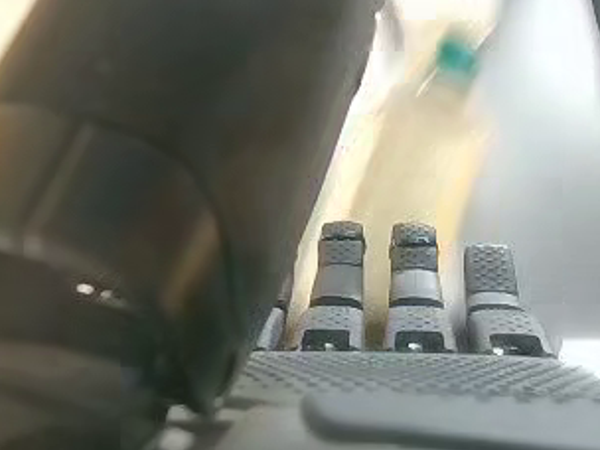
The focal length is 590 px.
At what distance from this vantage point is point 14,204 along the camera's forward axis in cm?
5.0

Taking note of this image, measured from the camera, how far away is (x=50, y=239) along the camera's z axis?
49 millimetres

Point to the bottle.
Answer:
(425,111)

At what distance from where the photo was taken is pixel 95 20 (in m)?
0.055

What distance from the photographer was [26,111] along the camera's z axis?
5.3 centimetres

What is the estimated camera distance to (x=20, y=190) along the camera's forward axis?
5.0cm
